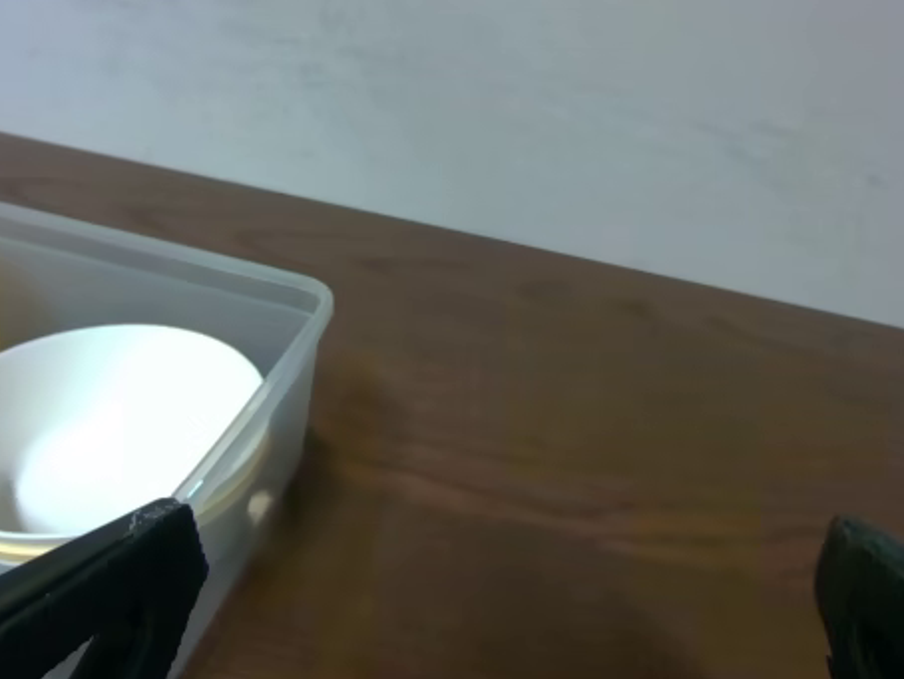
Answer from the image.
Tell me whether the jaws would still fall short of the container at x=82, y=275 once pushed 500 mm along their axis. No.
Where is the container left-right relative to the gripper fingers, and how far (millimeters)? Left 195 mm.
